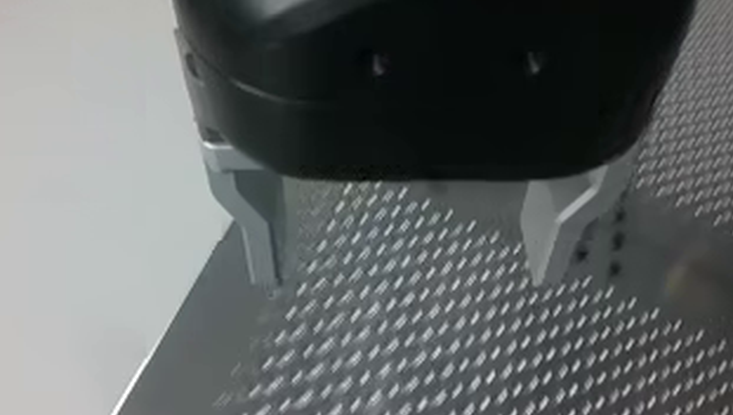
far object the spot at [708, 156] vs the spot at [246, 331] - the spot at [708, 156]
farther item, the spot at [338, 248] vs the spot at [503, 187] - the spot at [503, 187]
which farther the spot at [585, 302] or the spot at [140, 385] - the spot at [585, 302]
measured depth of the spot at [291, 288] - 47.1cm
